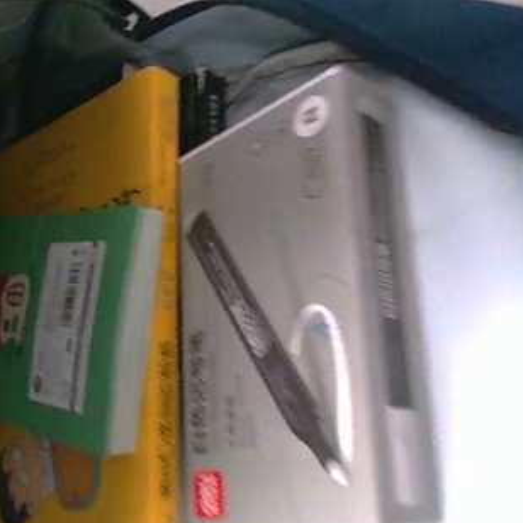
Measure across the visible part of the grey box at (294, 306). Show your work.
Real size ≈ 8.8 cm
Opposite edges: (181, 319), (414, 294)
Apparent size = √((414 − 181)² + (319 − 294)²) = 234 px
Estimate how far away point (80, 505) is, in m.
0.269
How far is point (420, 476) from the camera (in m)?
0.214
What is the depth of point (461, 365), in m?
0.241
